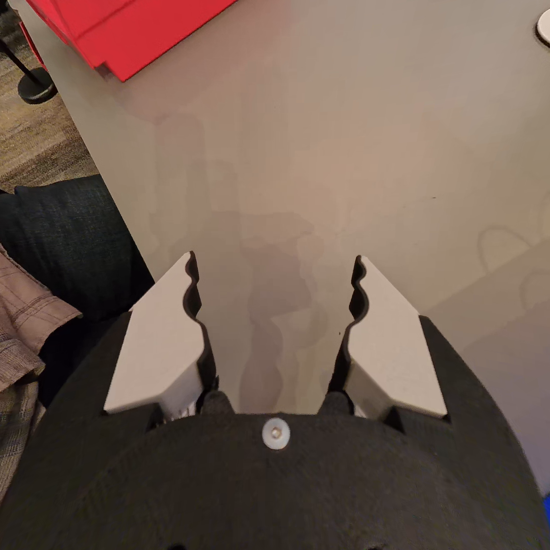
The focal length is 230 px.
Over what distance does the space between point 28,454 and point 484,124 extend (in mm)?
351

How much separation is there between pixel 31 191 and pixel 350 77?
1.290 feet

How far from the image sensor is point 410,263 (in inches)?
7.57

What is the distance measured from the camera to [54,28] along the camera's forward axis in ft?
0.799

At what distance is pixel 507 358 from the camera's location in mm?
168

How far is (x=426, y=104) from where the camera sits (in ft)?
0.752

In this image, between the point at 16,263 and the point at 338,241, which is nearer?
the point at 338,241

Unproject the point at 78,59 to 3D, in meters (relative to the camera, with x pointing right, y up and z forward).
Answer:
(-0.251, 0.275, 0.295)

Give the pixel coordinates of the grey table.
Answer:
(327, 149)

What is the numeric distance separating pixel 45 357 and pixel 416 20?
0.526 m

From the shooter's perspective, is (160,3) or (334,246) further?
(160,3)

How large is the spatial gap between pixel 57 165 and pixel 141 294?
140.2 cm

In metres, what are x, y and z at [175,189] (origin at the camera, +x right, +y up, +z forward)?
(-0.101, 0.086, 0.233)

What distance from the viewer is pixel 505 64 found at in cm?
23.1

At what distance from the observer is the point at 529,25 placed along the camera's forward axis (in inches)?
9.46

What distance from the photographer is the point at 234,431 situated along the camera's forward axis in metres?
0.050

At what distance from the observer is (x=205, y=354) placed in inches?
2.79

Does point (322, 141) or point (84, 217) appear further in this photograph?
point (84, 217)
